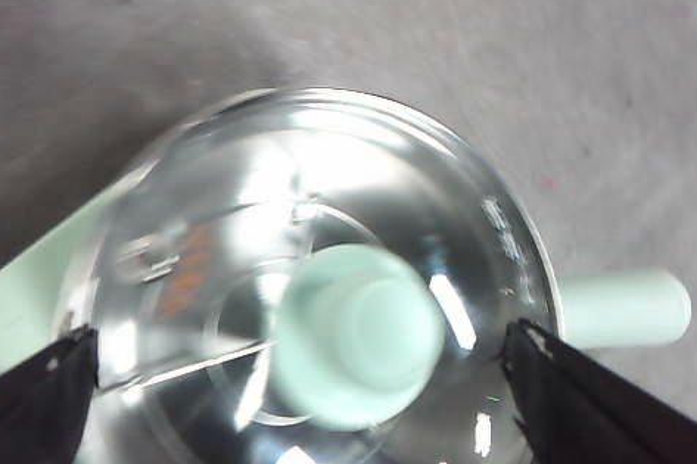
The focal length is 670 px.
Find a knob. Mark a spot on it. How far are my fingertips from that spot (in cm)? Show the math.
Where the fingertips would meet: pixel (309, 344), depth ≈ 12.3 cm
Knob: pixel (355, 335), depth ≈ 16.5 cm
Forward = object depth - fingertip depth = 16.5 - 12.3 = 4.2 cm
Right of the fingertips ≈ 1.2 cm
Down from the fingertips ≈ 0.8 cm
Straight-line distance = sqrt(forward^2 + right^2 + down^2) = sqrt(4.2^2 + 1.2^2 + 0.8^2) = 4.4 cm
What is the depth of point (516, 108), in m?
0.415
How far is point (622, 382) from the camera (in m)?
0.095
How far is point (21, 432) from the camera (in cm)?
9.5
